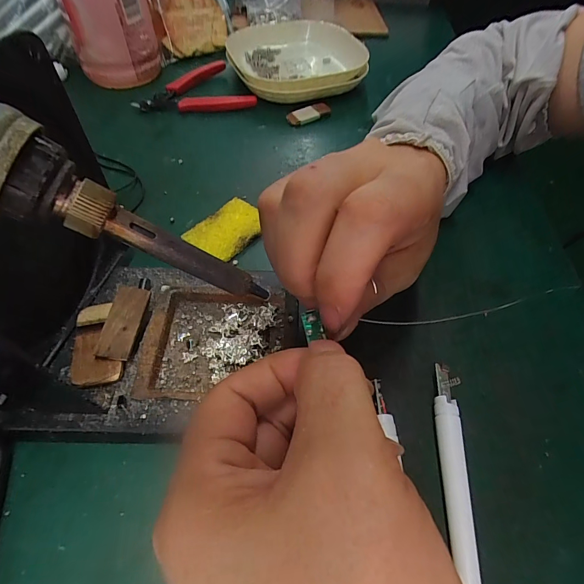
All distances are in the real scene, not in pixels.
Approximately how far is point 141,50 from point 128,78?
3.0 cm

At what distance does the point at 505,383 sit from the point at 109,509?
21.0cm

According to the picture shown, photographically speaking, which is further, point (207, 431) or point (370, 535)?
point (207, 431)

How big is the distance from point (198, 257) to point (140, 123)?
0.988 ft

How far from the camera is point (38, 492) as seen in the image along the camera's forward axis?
16.1 centimetres

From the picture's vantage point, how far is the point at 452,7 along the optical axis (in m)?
0.599

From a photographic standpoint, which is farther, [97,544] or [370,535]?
[97,544]

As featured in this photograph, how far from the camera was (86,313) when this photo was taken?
0.196 metres

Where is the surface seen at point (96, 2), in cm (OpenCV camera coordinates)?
(-17.2, -25.5, 31.4)

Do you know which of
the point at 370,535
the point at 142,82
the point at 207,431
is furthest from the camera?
the point at 142,82

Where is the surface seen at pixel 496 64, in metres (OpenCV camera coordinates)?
(0.154, -0.171, 0.268)

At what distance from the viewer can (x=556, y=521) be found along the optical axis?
0.522 ft

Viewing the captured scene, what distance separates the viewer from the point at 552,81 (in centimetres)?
24.4

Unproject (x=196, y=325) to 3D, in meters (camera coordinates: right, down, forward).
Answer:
(-0.057, 0.020, 0.211)

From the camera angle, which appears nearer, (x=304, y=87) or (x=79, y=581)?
(x=79, y=581)

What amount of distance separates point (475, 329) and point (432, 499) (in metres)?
0.102

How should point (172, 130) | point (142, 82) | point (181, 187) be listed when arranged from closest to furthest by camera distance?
point (181, 187) < point (172, 130) < point (142, 82)

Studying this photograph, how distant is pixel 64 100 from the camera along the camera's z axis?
0.164 m

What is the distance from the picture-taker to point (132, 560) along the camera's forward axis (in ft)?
0.487

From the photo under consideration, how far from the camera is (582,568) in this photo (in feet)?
0.491

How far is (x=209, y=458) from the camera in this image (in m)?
0.097

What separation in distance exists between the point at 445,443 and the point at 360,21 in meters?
0.657

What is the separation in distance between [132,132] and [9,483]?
0.282m
